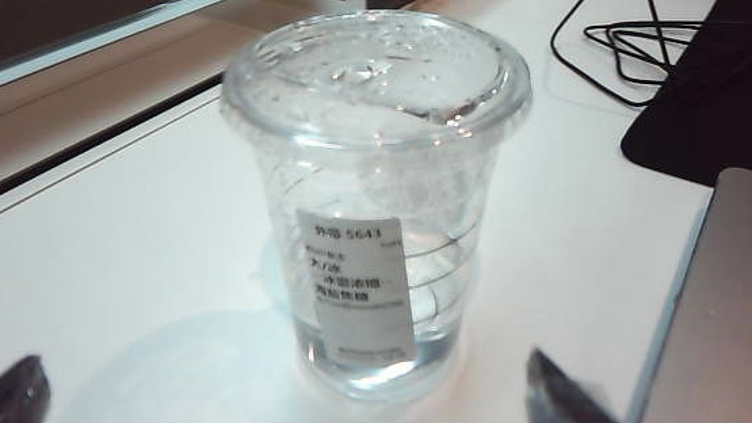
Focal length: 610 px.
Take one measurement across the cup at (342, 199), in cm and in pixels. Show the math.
Real span ≈ 13.0 cm
Edge pixels: (298, 343), (401, 10)
Span in pixels = √((401 − 298)² + (343 − 10)²) = 349 px
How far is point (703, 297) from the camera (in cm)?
23.8
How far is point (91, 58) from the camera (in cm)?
50.9
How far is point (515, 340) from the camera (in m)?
0.251
